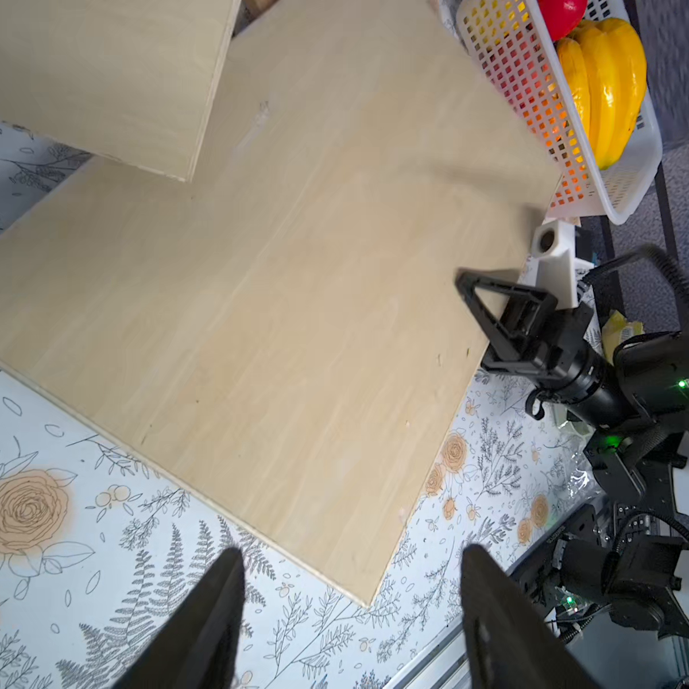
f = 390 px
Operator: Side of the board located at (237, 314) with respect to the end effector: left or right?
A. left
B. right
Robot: A
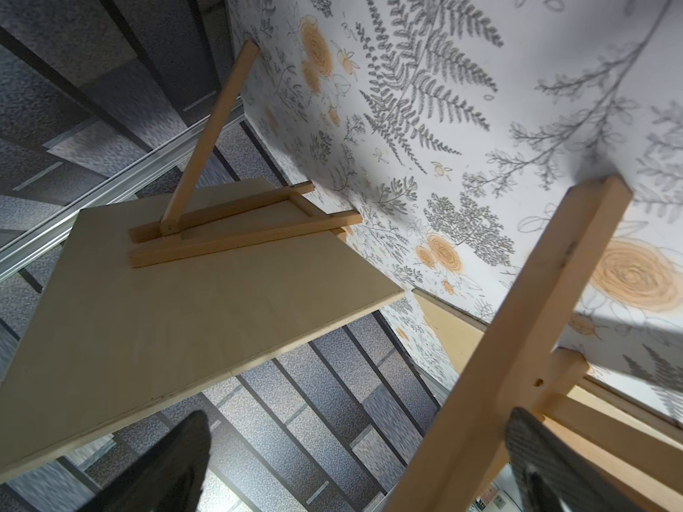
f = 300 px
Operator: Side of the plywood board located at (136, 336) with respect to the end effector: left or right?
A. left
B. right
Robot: A
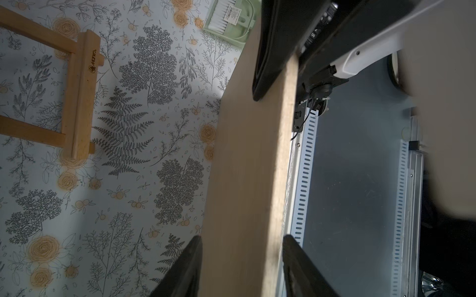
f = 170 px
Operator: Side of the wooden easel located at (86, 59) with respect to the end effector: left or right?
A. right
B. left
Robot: B
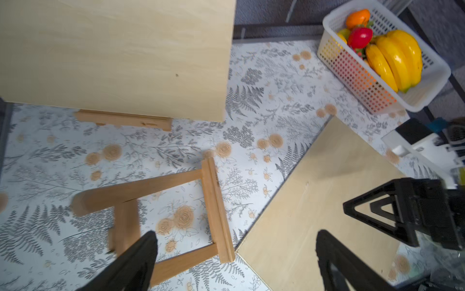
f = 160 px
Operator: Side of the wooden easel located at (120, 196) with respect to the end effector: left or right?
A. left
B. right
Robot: A
